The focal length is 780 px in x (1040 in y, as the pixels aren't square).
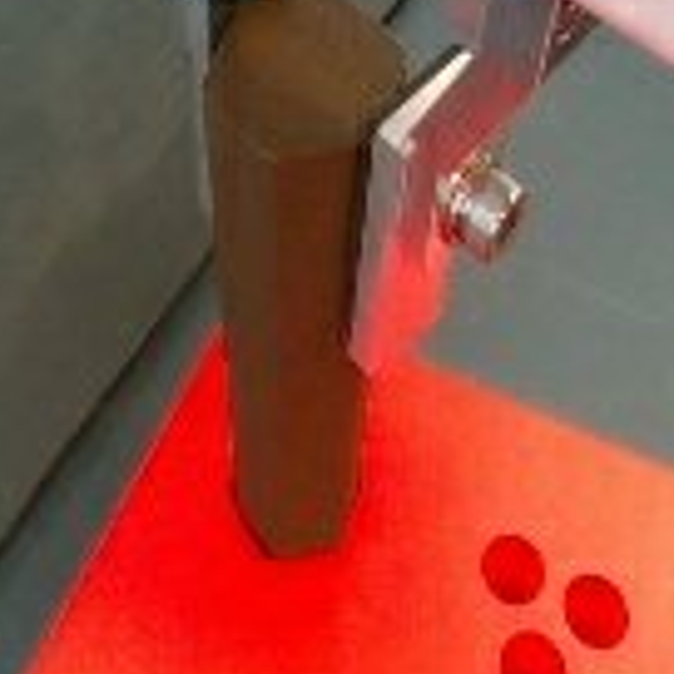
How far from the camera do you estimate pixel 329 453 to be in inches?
6.42

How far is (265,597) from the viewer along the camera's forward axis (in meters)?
0.189

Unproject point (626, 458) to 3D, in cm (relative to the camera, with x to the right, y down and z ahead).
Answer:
(7.6, 2.4, 21.0)

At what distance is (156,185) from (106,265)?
0.109ft

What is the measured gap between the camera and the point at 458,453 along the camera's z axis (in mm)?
211

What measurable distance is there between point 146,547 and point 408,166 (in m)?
0.119

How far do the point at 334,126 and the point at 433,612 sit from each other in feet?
0.340

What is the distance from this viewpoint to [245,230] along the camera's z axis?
0.423 feet

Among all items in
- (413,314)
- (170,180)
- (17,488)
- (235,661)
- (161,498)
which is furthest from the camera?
(170,180)

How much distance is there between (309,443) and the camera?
0.159 meters

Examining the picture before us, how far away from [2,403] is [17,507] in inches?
1.06

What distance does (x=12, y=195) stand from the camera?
0.859 feet

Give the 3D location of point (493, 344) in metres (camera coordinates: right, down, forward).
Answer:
(0.058, 0.002, 0.297)

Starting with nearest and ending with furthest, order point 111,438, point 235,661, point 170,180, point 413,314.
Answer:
point 413,314, point 235,661, point 111,438, point 170,180

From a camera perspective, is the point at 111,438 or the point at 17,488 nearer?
the point at 17,488

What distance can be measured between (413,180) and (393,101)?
0.012 m

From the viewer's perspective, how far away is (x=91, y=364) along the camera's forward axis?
274mm

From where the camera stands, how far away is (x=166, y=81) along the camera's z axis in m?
0.308

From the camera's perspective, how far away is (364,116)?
0.390 ft

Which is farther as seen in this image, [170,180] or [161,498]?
[170,180]

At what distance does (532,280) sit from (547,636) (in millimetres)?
149

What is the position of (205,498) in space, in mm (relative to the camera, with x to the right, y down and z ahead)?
(-35, 32, 204)

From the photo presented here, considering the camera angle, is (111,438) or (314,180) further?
(111,438)
